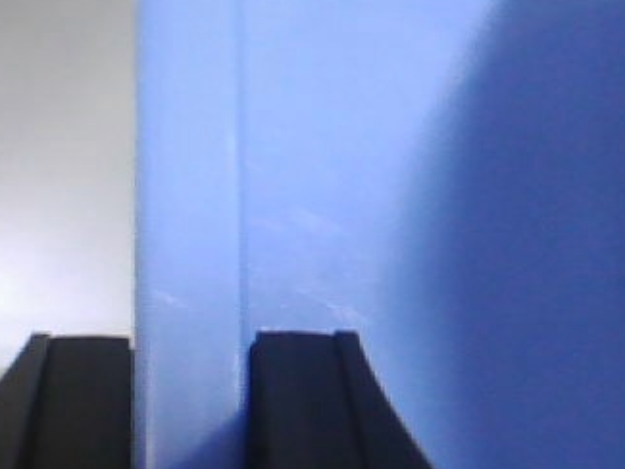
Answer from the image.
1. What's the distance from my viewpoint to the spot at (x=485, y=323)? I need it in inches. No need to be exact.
8
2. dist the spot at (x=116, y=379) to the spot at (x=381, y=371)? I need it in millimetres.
85
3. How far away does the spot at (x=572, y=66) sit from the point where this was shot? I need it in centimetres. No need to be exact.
21
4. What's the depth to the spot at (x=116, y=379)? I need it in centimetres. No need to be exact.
10
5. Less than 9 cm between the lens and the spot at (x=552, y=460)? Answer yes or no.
no
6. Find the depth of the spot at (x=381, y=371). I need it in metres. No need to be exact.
0.18
